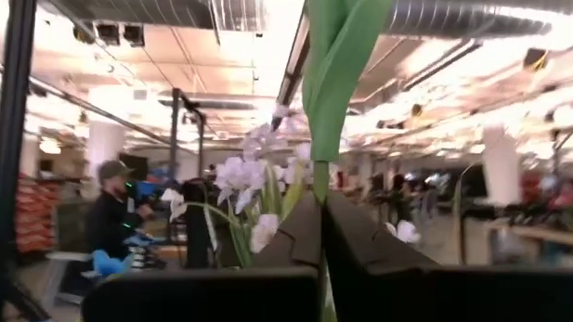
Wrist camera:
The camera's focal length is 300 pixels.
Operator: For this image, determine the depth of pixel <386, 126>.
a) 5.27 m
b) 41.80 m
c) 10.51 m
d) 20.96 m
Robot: a) 5.27 m
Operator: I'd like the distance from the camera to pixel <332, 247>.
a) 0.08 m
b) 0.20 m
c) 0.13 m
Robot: a) 0.08 m
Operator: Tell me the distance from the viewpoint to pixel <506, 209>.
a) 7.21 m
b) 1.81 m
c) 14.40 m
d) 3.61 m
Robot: d) 3.61 m
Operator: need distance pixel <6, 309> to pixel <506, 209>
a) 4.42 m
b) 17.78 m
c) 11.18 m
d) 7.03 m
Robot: a) 4.42 m
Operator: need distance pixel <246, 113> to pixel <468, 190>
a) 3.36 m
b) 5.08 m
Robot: a) 3.36 m
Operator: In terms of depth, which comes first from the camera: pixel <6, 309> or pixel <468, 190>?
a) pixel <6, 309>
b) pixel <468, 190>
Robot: a) pixel <6, 309>
